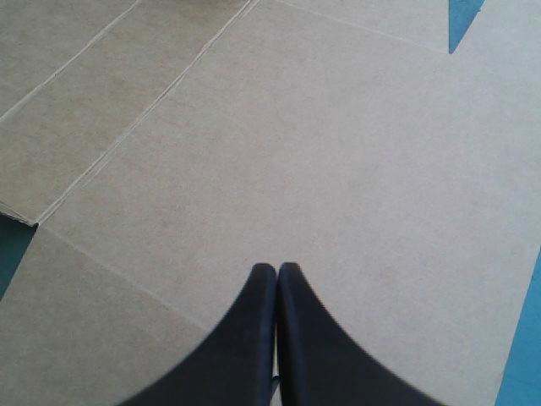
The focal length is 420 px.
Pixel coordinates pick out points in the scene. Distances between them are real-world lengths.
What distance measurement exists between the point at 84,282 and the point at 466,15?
37.1cm

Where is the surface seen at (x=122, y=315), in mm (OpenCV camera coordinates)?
(-84, 76, 242)

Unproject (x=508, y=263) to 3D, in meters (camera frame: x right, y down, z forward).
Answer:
(0.145, 0.048, 0.255)

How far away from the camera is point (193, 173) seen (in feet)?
0.962

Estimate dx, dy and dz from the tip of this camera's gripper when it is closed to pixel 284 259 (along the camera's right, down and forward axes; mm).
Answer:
(8, 15, 136)

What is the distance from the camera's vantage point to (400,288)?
249 millimetres

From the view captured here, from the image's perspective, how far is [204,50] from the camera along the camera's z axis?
0.359 m

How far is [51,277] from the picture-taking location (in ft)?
0.835

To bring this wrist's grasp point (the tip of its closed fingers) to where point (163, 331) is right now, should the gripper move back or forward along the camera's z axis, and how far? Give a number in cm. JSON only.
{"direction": "forward", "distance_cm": 11.5}

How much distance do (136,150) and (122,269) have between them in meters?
0.091

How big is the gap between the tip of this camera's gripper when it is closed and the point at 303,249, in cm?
14.1

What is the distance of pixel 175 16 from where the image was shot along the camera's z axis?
0.383 metres

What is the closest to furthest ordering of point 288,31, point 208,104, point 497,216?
point 497,216
point 208,104
point 288,31

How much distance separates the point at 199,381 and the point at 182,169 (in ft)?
0.785

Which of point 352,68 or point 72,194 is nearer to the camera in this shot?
point 72,194

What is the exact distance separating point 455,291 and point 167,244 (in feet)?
0.578

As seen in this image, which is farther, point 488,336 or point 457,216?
point 457,216

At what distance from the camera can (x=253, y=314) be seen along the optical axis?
89 millimetres

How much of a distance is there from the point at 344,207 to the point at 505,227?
0.331ft

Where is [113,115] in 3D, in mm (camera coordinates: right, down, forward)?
(-120, -52, 322)

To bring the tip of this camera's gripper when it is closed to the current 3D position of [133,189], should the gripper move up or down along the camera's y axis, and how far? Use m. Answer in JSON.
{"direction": "up", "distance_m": 0.028}

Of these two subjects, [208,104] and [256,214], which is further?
[208,104]

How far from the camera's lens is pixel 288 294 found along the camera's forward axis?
3.85 inches

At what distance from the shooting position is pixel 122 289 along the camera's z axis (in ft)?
0.820

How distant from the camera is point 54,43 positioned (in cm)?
36.6

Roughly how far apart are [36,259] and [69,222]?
0.094ft

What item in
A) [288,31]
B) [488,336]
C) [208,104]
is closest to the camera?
[488,336]
